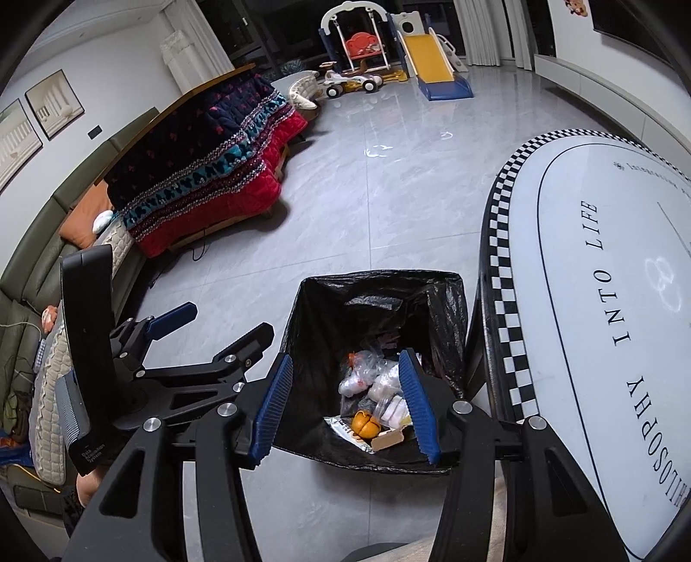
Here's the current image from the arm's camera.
Question: Am I right that the black bag at 311,329 is closer to the camera than the point at 395,140, or not? (yes/no)
Answer: Yes

Question: Which one is more in the foreground, the orange peel at 366,424 or the point at 496,97?
Answer: orange peel at 366,424

Question: Tell me the distance from the viewpoint to the point at 222,391. Report lengths in centimetres.
Answer: 12.1

Question: how far behind the point at 518,192, depth-wise, is the point at 118,314? Report lengths in centimetres.
Answer: 77.2

Question: Check whether the distance from the camera to the point at 148,250 is below 60 cm. (yes/no)
Answer: No

Question: Looking at this photo, what's the depth of the point at 272,161? Report lengths in centimetres.
Answer: 119.9

Question: Find the real distance, not the image one, between the black bag at 311,329 and the point at 118,314. Report lengths in centimetres.
Answer: 123.0

